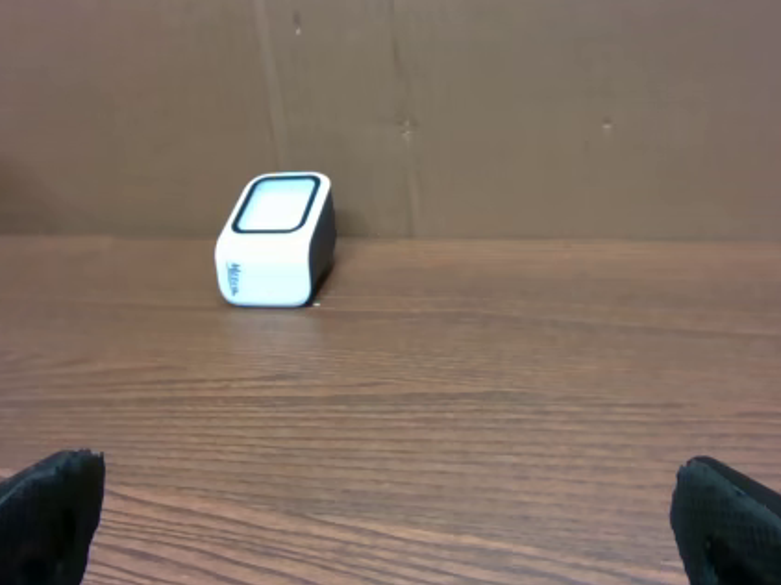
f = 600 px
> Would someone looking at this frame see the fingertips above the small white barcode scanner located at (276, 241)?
no
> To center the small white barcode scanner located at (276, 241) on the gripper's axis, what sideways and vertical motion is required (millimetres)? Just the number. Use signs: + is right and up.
(-100, -127)
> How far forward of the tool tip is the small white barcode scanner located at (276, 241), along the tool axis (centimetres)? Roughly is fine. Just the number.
41
